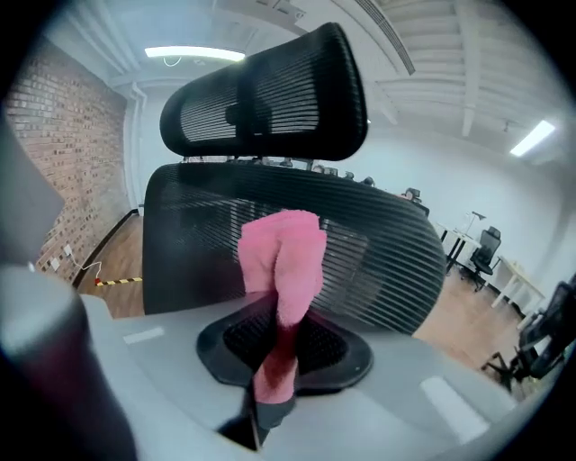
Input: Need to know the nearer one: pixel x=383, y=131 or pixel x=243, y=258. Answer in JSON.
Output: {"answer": "pixel x=243, y=258"}
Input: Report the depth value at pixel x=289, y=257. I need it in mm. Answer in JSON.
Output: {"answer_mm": 84}
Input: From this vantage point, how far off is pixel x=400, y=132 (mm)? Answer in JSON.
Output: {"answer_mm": 2282}
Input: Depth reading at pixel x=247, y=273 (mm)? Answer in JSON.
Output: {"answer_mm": 100}
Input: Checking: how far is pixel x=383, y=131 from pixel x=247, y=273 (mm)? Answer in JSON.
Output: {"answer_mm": 4291}
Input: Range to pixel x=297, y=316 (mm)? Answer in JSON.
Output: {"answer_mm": 82}
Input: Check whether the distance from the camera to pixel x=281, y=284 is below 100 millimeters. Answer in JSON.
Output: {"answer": true}
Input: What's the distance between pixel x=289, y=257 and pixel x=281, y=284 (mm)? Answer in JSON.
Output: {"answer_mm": 19}
